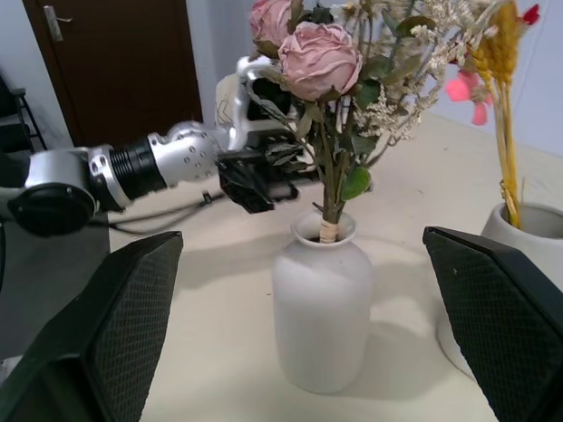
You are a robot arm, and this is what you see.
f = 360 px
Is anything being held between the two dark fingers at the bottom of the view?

No, nothing appears to be held

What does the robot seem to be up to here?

Probably reaching for a vase

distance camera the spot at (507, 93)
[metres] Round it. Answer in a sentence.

The distance from the camera to the spot at (507, 93) is 0.24 m.

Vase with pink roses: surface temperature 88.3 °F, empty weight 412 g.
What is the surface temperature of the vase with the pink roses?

Its surface temperature is 88.3 °F.

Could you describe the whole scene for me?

Two dark gripper fingers reach over a pale tabletop with two light-coloured vases of flowers on it. A white and black robot arm extends in from the left, with a cable near it. In the background are a dark brown door and a pale wall.

